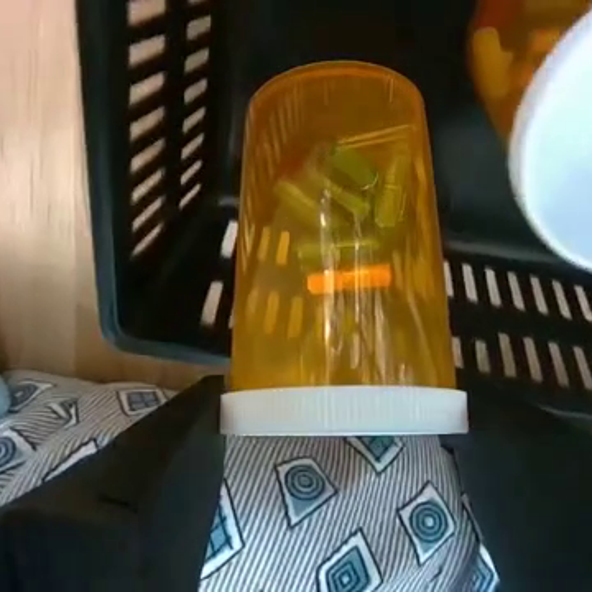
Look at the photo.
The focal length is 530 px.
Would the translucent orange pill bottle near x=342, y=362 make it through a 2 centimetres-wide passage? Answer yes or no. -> No.
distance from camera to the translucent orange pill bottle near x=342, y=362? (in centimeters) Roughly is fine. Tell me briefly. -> The translucent orange pill bottle near x=342, y=362 appears at a camera distance of 8 centimetres.
